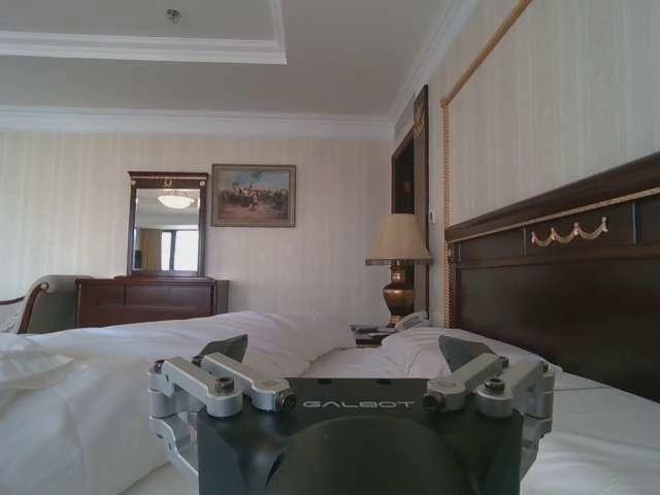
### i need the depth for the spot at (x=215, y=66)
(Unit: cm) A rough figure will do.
292cm

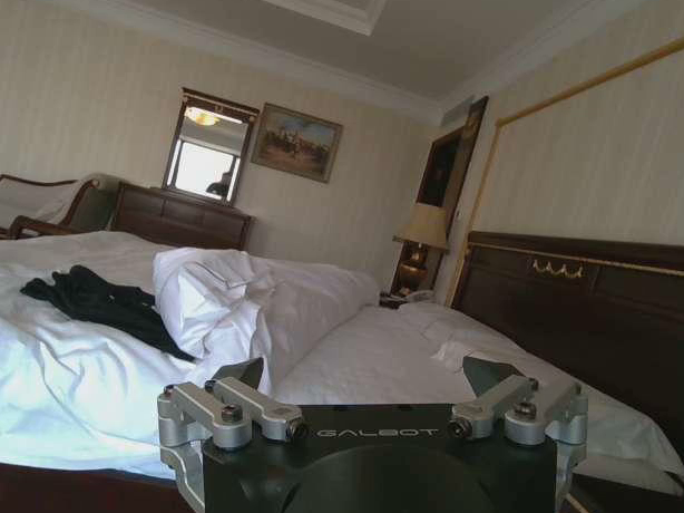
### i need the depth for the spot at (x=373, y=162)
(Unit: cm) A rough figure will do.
432cm

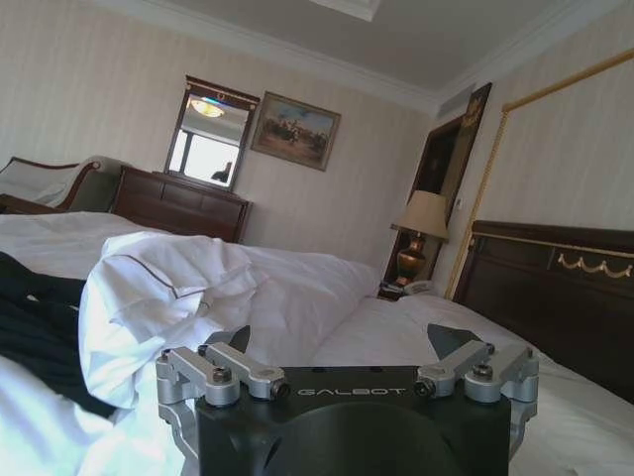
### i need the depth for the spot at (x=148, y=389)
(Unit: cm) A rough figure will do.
49cm

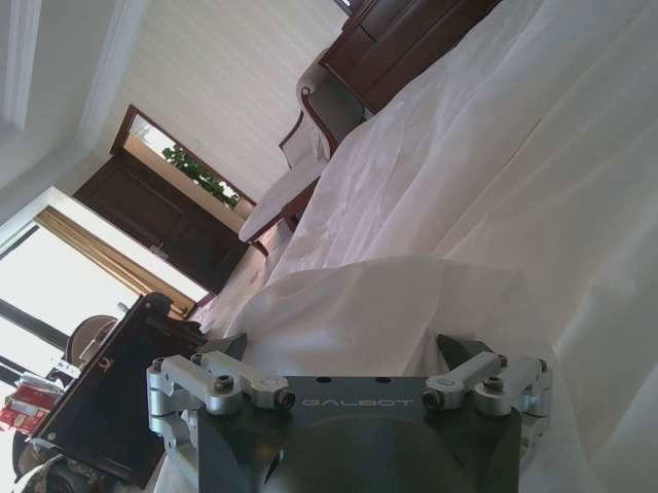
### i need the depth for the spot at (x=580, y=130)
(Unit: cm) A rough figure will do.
49cm

